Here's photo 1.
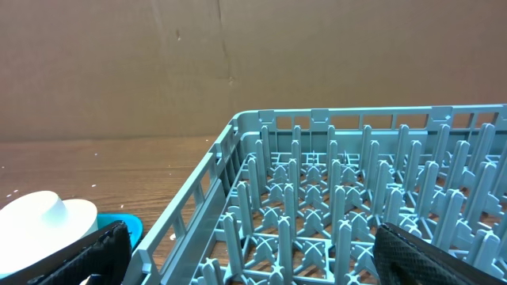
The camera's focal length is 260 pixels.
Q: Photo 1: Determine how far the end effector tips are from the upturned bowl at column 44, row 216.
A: 30.5 centimeters from the fingertips.
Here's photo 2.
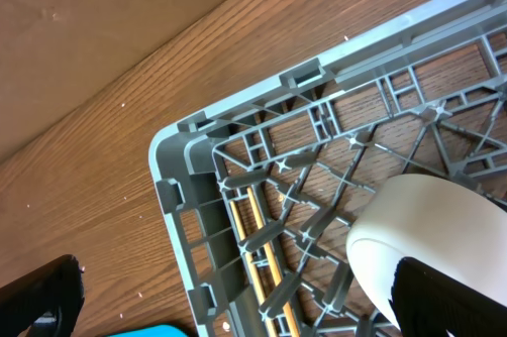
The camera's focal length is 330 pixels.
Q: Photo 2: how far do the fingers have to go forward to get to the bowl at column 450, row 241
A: Around 6.7 centimeters to go.
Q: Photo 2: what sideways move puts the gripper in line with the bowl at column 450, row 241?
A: Roughly 11.4 centimeters right for the bowl at column 450, row 241.
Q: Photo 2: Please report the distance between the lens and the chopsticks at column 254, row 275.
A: About 33.3 centimeters from the camera.
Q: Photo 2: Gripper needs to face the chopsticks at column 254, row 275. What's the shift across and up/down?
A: Move 1.7 centimeters right and 18.0 centimeters down to align with the chopsticks at column 254, row 275.
